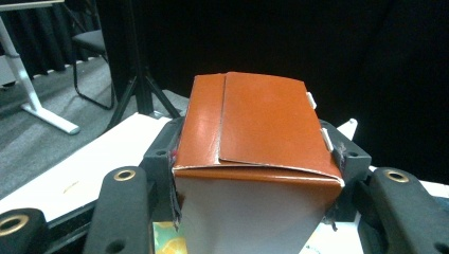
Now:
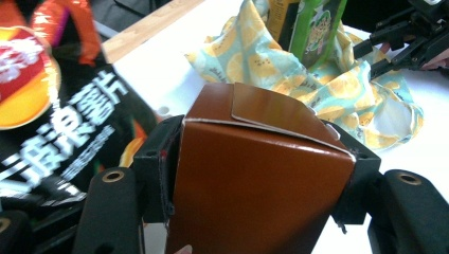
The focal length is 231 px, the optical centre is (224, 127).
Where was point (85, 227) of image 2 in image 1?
on the gripper
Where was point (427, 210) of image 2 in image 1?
on the gripper
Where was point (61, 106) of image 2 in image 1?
out of view
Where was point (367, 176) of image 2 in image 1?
on the gripper
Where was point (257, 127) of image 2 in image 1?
moved
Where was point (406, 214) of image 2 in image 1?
on the gripper
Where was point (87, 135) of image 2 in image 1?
out of view
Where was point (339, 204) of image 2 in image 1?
on the gripper
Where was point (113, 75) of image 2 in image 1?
out of view
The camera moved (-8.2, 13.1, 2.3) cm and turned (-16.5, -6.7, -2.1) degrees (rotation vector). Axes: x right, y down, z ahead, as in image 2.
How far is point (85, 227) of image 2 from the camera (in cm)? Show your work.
Match in image 1: it moves with the camera, so can't triangulate
Depth by eye ≈ 5.3 cm
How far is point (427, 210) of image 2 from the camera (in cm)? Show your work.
Match in image 1: it moves with the camera, so can't triangulate
Depth by eye ≈ 5.7 cm
